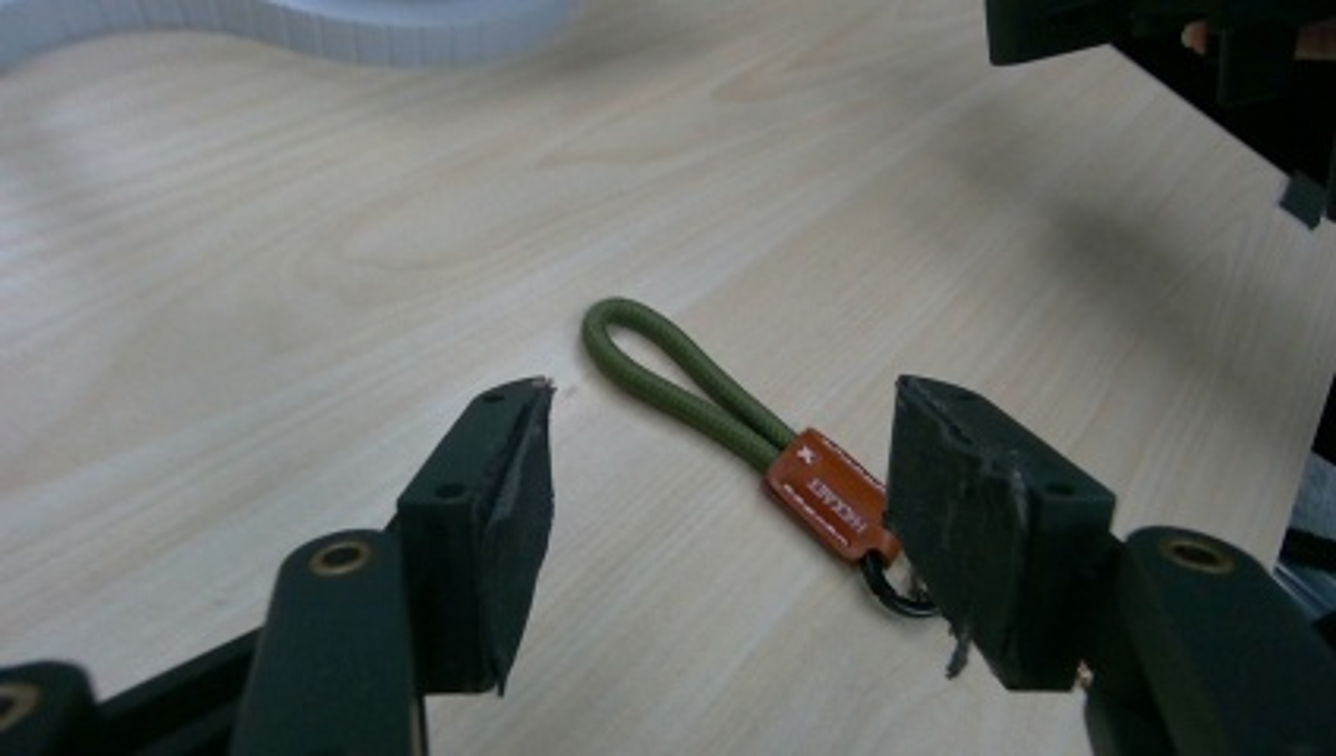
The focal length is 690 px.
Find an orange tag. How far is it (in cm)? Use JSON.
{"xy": [817, 480], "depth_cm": 18.0}
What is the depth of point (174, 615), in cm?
13.5
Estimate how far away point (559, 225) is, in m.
0.214
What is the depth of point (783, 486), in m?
0.180
